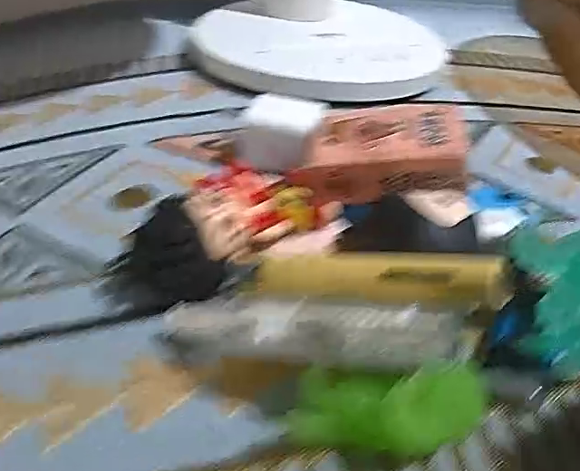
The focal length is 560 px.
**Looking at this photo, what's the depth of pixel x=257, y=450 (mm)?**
142 millimeters

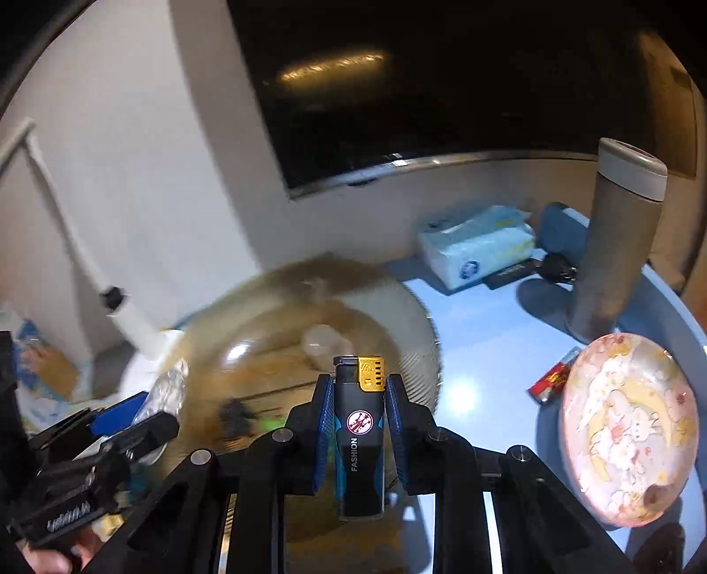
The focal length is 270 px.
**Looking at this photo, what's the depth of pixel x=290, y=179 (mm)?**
200 millimeters

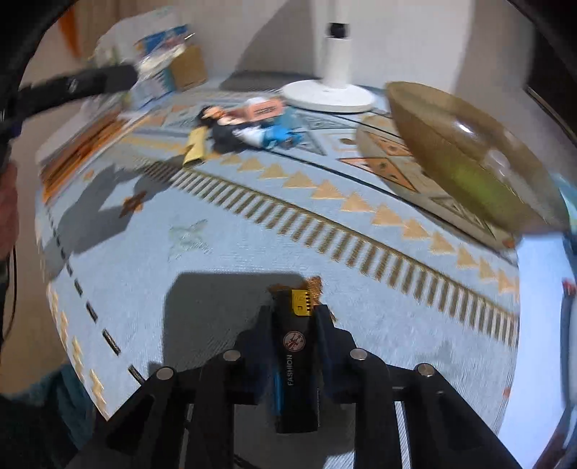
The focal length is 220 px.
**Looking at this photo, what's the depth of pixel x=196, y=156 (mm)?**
207 millimeters

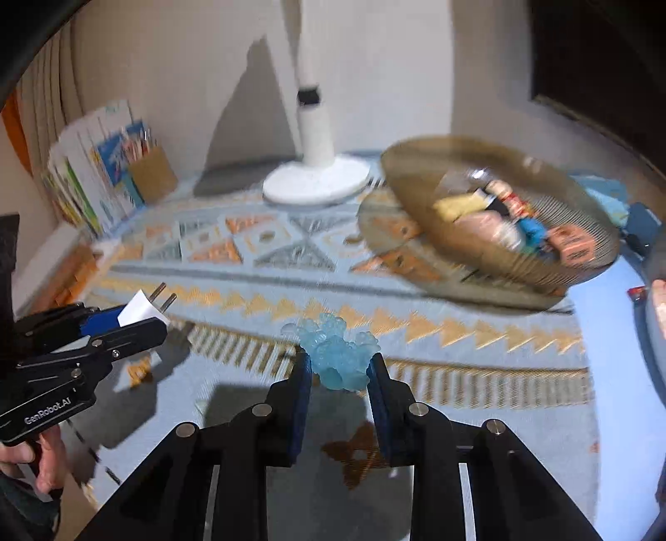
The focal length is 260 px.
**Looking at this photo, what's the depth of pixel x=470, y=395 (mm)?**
142 millimeters

